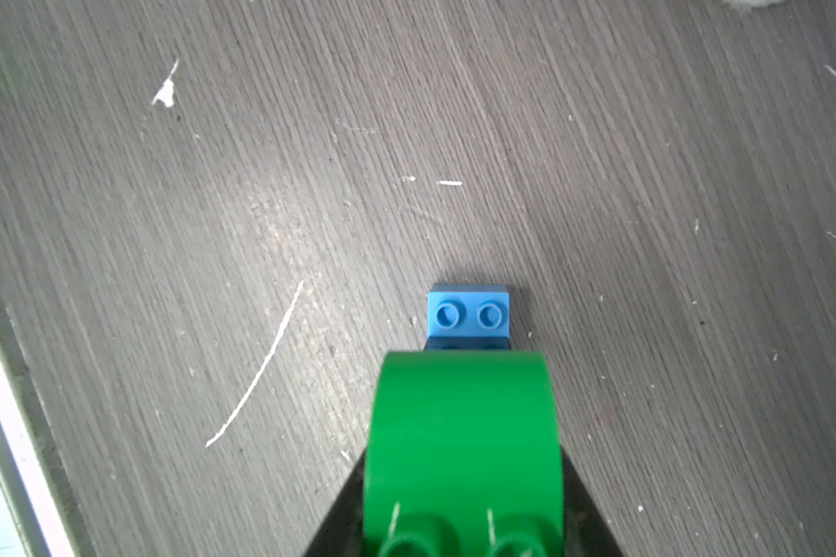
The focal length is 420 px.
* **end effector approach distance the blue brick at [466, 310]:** 2.7 in
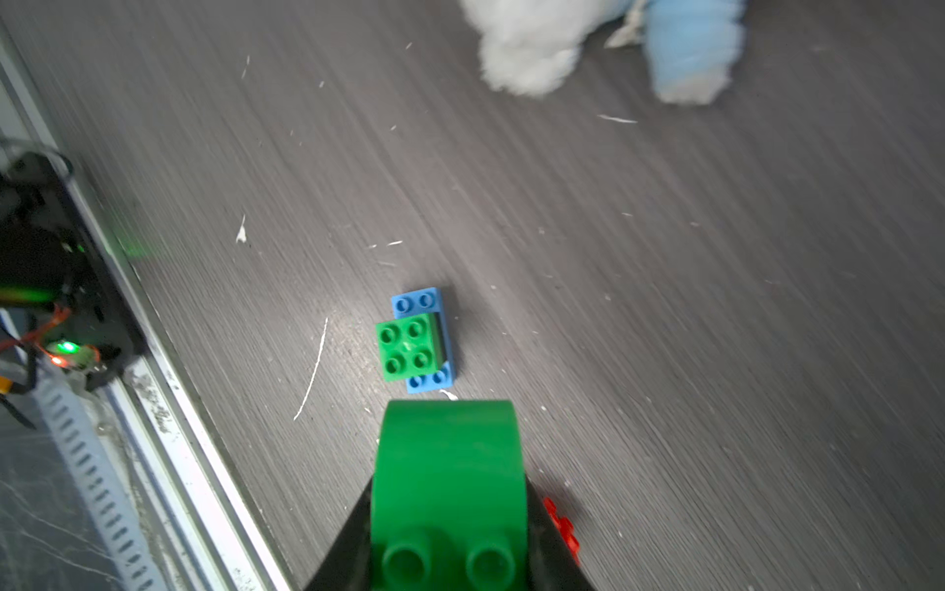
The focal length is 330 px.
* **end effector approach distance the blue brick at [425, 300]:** 5.5 in
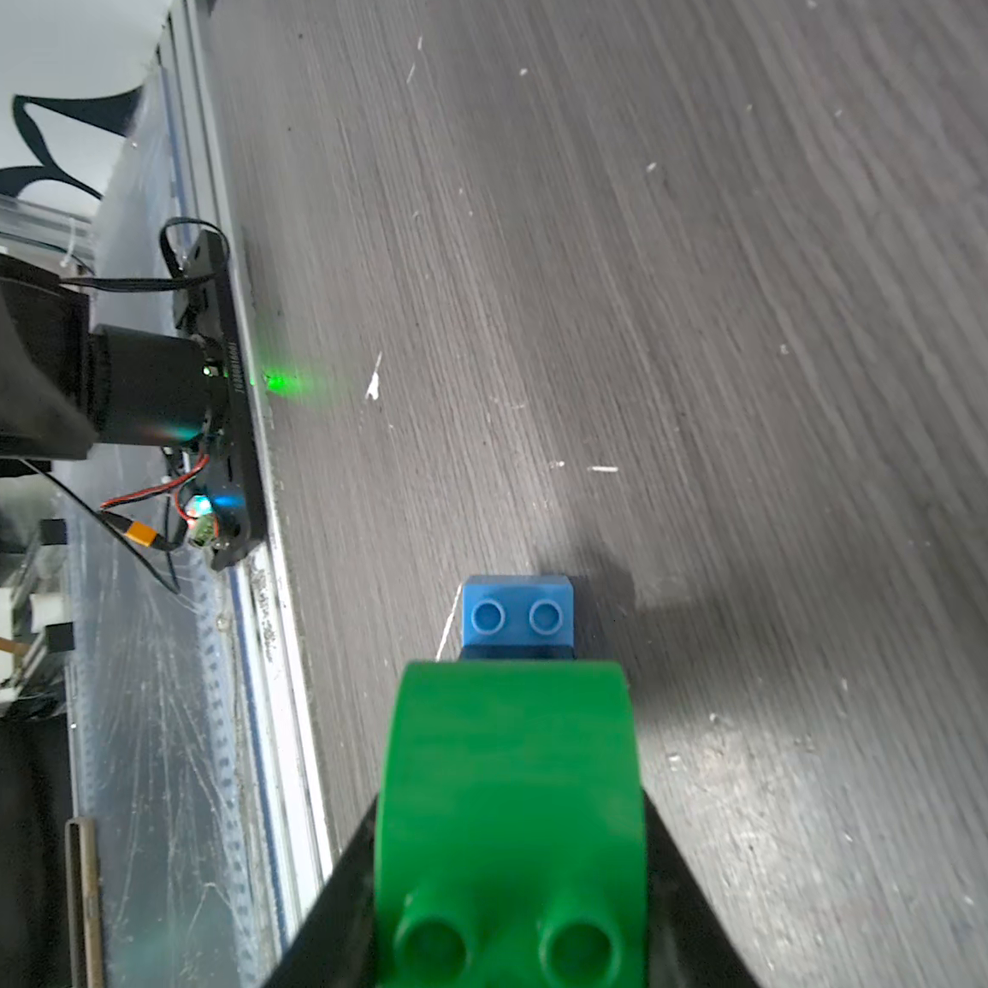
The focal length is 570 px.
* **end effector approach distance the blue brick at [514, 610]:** 2.6 in
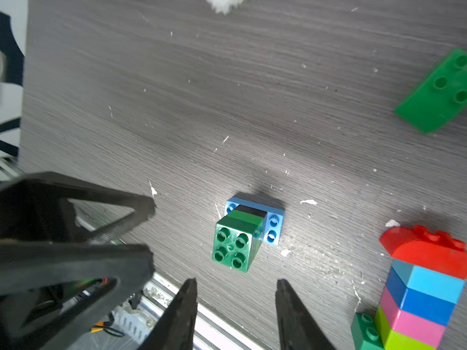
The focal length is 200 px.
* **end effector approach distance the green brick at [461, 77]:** 3.7 in
